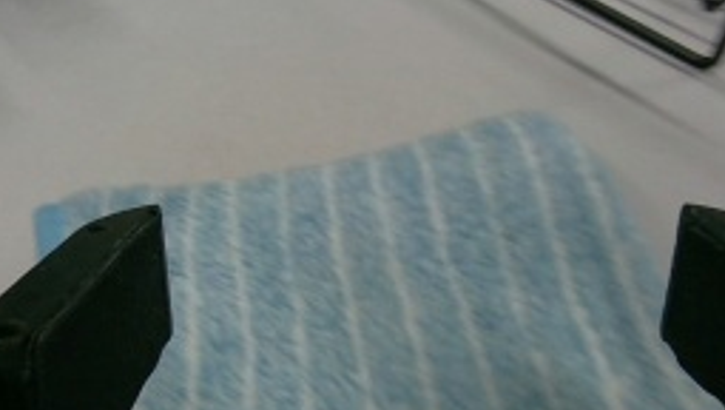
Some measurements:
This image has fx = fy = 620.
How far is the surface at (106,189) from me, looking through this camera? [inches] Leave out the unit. 8.2
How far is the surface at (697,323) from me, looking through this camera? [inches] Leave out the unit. 3.6
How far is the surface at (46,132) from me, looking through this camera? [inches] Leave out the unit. 9.2
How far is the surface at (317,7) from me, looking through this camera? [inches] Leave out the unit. 10.1
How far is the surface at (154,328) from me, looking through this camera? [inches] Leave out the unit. 3.7
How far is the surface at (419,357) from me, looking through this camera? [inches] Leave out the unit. 5.7
